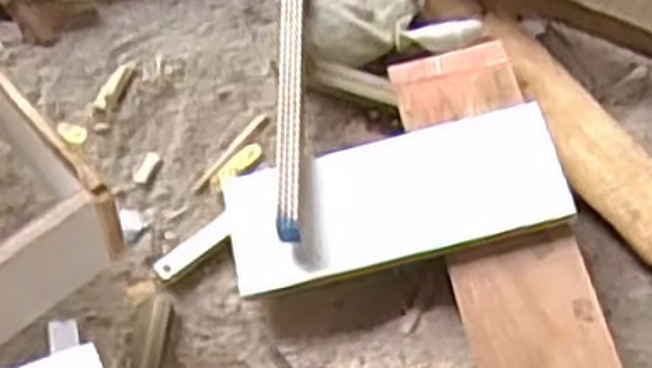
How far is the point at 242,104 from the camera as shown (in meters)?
0.947

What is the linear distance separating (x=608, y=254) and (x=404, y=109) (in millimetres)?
205

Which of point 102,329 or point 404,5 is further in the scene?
point 404,5

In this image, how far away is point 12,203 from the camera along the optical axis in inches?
34.99

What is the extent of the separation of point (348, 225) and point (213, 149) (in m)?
0.145

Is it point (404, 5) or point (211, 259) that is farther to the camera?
point (404, 5)

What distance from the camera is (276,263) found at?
0.842 metres

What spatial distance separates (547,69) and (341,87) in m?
0.181

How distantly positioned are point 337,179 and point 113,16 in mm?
274

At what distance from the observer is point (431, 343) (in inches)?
32.81

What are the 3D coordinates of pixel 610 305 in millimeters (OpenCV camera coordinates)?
(222, 95, 848)

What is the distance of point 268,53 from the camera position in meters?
0.973

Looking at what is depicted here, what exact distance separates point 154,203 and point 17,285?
201mm

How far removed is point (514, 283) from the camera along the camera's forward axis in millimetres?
824

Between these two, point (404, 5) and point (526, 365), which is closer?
point (526, 365)

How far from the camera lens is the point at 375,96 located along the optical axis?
949mm

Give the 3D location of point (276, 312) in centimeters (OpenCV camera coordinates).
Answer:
(-3.9, 10.2, 85.7)

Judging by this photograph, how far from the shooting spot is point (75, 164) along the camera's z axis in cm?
73.8

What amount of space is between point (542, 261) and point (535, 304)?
36 mm

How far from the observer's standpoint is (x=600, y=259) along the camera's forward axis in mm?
876

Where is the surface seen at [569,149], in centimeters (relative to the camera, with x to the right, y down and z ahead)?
(20.3, -2.9, 90.8)
